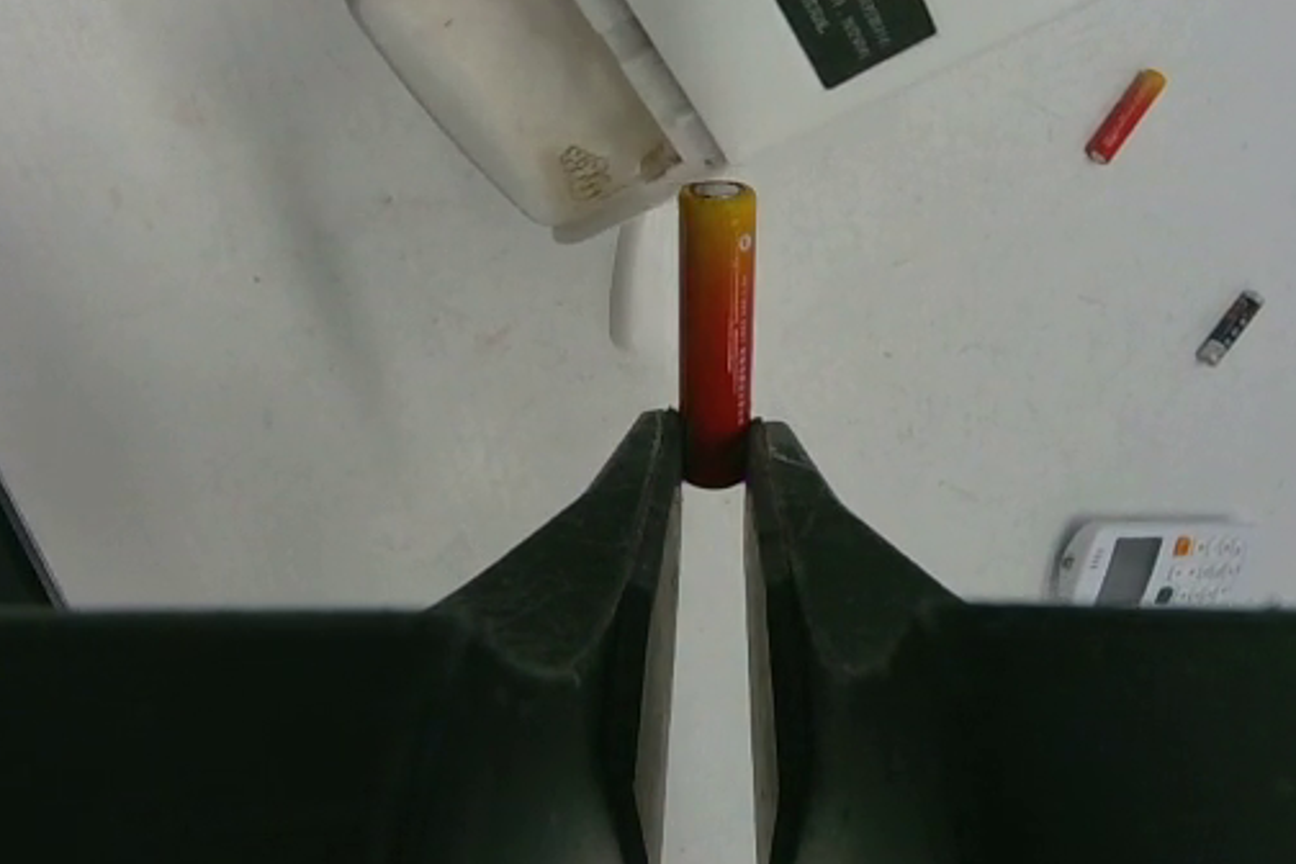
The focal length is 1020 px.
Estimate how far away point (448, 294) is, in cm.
29.0
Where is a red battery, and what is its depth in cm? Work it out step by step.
Position in the image: (1150, 83)
Endpoints: (1092, 161), (1157, 72)
Apparent size = sqrt((1157 - 1092)**2 + (161 - 72)**2) = 110 px
Actual size ~ 4.6 cm
Depth = focal length * actual size / apparent size = 1020 * 4.6 / 110 = 42.7 cm
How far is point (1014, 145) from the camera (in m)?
0.39
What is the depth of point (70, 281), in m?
0.24
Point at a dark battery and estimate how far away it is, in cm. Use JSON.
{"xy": [1245, 307], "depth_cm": 48.8}
